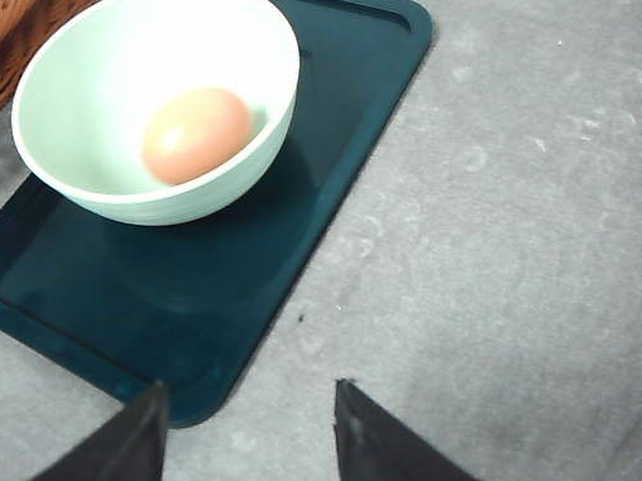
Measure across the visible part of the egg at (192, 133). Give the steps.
Physical span ≈ 5.7 cm
Edge pixels: (142, 159), (248, 106)
Span in pixels = √((248 - 142)² + (159 - 106)²) = 119 px
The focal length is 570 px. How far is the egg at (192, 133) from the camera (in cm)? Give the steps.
Distance from the camera = focal length × physical span / span in pixels = 570 × 5.7 / 119 = 27.3 cm
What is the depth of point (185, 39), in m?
0.297
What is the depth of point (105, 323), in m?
0.271
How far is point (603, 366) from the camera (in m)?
0.227
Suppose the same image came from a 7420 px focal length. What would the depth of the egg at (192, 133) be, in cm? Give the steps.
Distance from the camera = focal length × physical span / span in pixels = 7420 × 5.7 / 119 = 355.4 cm
